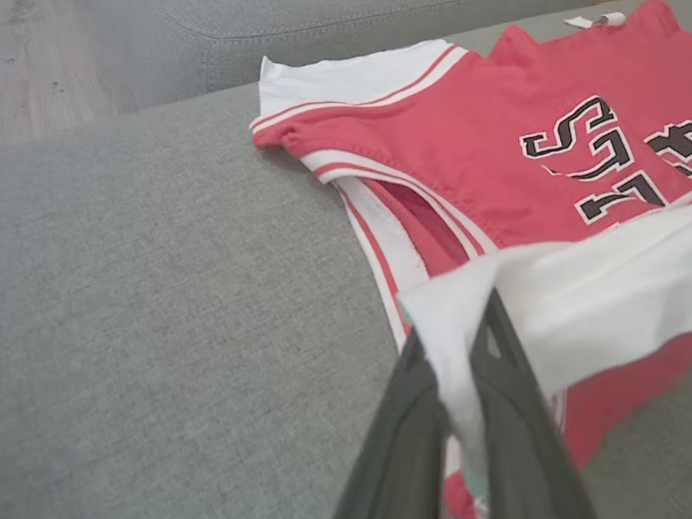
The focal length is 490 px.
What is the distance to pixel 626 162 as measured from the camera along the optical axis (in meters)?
0.24

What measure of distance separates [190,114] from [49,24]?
1116 mm

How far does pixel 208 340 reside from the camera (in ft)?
0.67

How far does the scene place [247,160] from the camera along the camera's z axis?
28.0 cm

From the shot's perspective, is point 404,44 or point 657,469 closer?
point 657,469

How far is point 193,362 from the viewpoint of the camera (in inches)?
7.82

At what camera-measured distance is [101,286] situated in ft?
0.74

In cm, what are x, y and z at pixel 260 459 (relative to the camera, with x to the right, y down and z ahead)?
(-2.8, 6.7, 17.3)

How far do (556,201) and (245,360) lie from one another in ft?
0.53

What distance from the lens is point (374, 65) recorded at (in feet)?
1.17

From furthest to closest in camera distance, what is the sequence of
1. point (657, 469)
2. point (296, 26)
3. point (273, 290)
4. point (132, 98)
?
point (132, 98) > point (296, 26) > point (273, 290) > point (657, 469)

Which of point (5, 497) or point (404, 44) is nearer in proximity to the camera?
point (5, 497)

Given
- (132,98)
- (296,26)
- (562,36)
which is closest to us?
(562,36)

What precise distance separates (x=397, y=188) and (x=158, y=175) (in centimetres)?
12.7

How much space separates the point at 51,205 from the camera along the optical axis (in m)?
0.27

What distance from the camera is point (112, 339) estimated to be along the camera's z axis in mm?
208

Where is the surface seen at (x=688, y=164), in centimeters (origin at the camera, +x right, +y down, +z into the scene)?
(19.9, -5.7, 25.0)

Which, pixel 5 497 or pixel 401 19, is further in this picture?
pixel 401 19

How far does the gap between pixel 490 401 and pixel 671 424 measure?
0.15 m

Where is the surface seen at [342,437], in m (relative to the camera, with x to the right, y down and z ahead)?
(-0.001, 0.062, 0.175)

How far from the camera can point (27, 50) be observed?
3.717 ft

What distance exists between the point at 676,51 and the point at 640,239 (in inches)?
14.08

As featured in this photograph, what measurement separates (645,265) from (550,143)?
18.0cm
